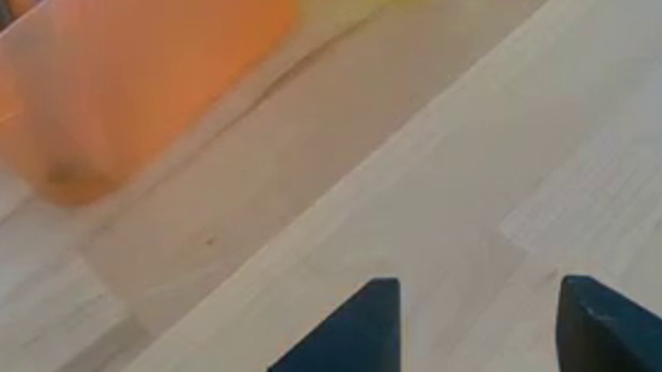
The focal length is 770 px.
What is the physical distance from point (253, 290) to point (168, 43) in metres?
0.079

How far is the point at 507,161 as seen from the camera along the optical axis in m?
0.209

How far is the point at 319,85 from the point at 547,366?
0.385ft

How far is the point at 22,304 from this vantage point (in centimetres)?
21.4

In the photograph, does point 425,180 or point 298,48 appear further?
point 298,48

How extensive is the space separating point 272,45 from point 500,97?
8.2 cm

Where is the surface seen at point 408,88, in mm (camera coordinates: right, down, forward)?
(24, -30, 235)

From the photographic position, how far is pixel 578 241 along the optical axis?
0.188 m

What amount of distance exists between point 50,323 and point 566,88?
0.158m

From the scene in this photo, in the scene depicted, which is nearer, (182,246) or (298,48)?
(182,246)

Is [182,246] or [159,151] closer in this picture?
[182,246]

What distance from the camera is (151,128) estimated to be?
9.37 inches

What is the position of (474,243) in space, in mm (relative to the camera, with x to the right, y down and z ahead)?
(37, 15, 195)

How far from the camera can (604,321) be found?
8.5cm

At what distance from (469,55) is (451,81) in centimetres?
1.3

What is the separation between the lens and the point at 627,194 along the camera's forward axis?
0.634ft

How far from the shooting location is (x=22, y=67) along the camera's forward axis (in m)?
0.195

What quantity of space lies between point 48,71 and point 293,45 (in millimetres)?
85

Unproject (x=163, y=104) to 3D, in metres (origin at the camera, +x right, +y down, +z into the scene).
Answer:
(-0.050, -0.025, 0.237)

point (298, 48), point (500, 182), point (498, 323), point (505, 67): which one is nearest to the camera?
point (498, 323)

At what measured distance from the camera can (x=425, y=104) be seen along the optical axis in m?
0.230

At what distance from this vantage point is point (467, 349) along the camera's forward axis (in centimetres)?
17.7

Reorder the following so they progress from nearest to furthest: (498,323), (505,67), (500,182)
(498,323) < (500,182) < (505,67)
